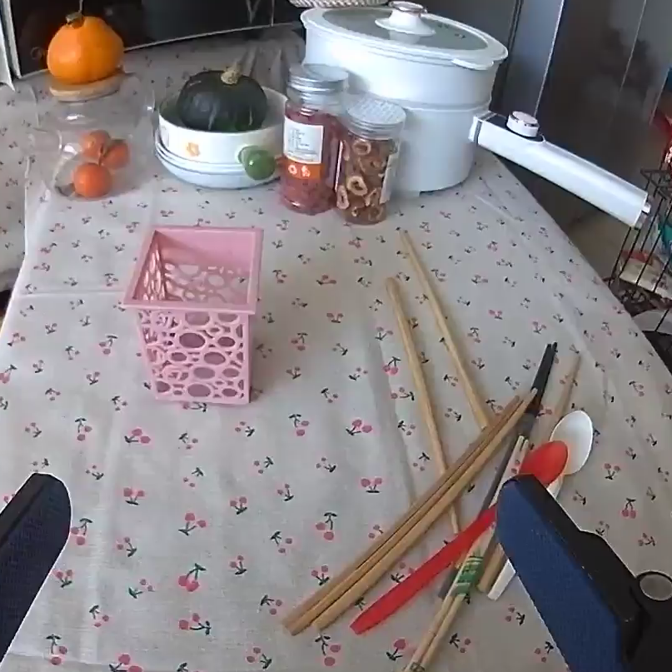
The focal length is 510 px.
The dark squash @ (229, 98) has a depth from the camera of 51 centimeters.
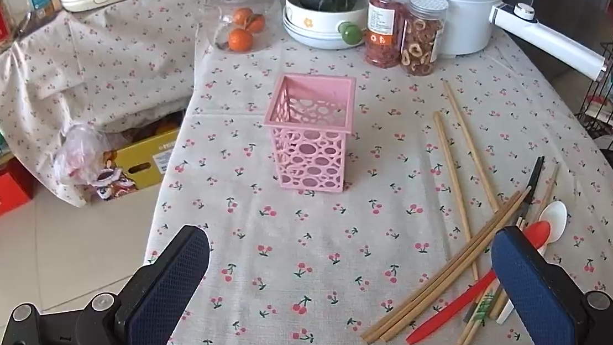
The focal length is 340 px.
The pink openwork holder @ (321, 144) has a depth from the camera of 31 centimeters.
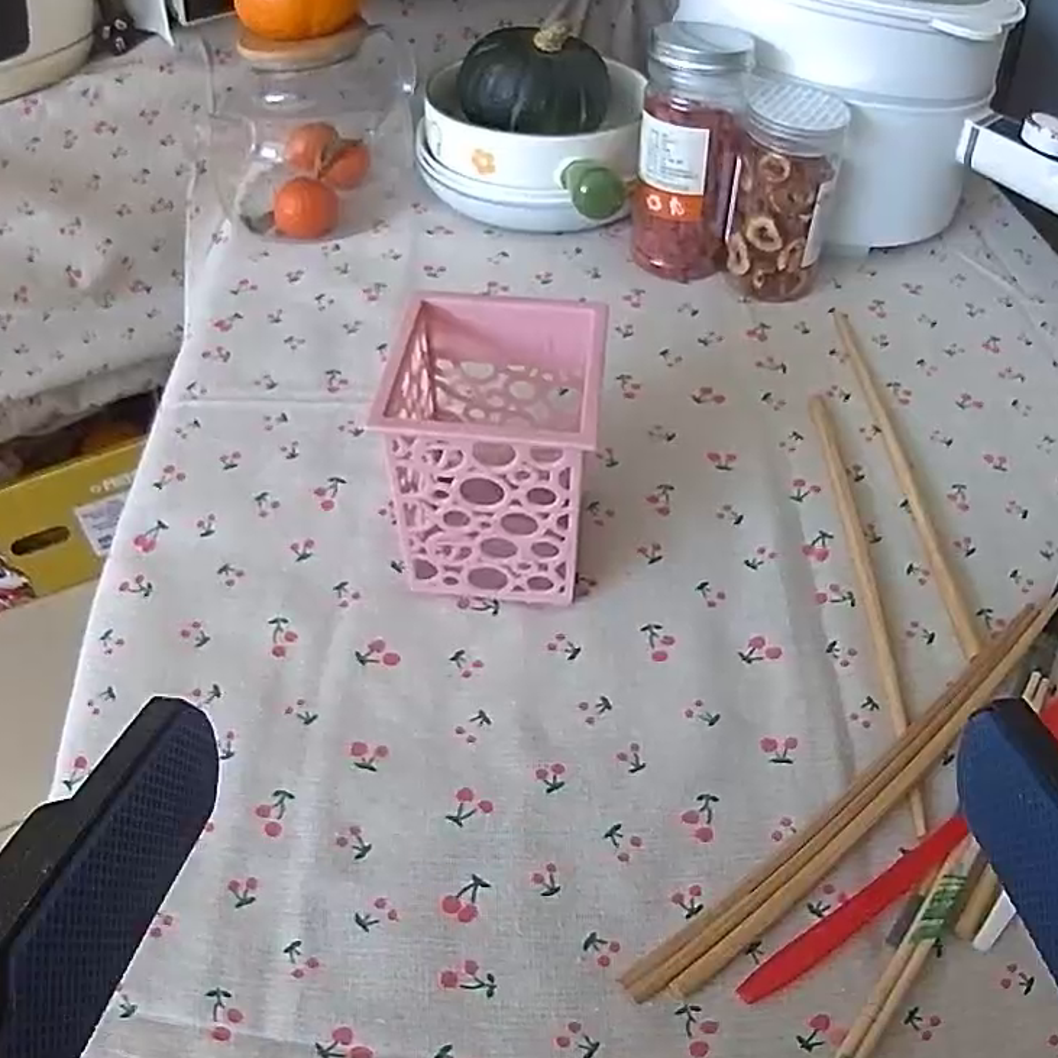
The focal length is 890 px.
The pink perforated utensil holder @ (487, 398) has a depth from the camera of 37 centimeters.
